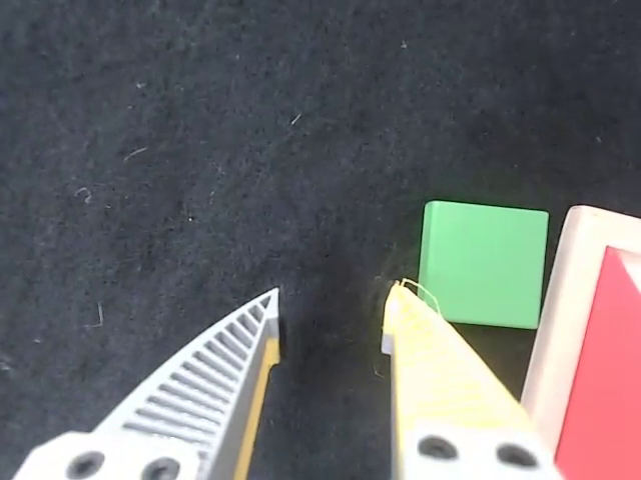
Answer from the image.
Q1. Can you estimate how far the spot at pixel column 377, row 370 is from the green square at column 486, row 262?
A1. 45 millimeters

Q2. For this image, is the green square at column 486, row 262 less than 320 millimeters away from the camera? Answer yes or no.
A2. Yes

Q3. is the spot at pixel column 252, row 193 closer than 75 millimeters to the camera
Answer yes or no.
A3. No

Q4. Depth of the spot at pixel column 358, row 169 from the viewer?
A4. 138 millimeters

